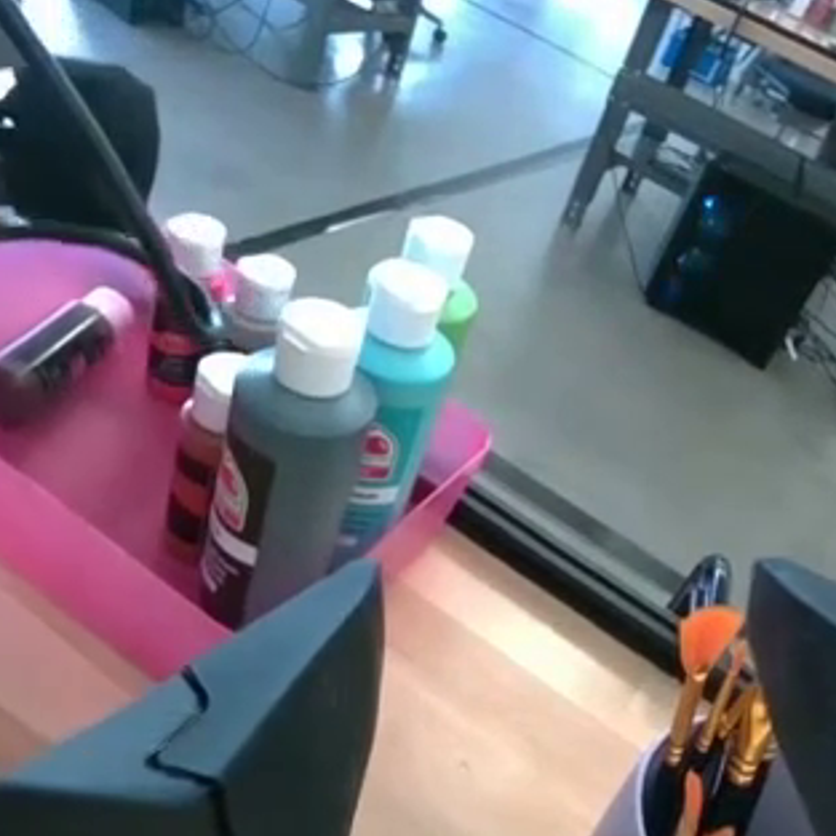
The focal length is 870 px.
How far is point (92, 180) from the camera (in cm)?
30.8
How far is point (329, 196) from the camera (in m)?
2.672
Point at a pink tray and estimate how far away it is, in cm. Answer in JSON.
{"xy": [68, 460], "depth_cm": 42.0}
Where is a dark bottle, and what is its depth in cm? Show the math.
Position in the image: (14, 385)
Edges: (34, 329), (73, 383)
Size in the image = sqrt((73 - 34)^2 + (383 - 329)^2) = 67 px
Physical size ≈ 3.3 cm
Depth = focal length * physical size / size in the image = 870 * 3.3 / 67 = 42.9 cm
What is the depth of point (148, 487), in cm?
42.4
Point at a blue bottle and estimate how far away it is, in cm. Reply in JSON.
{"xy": [407, 367], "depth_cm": 32.8}
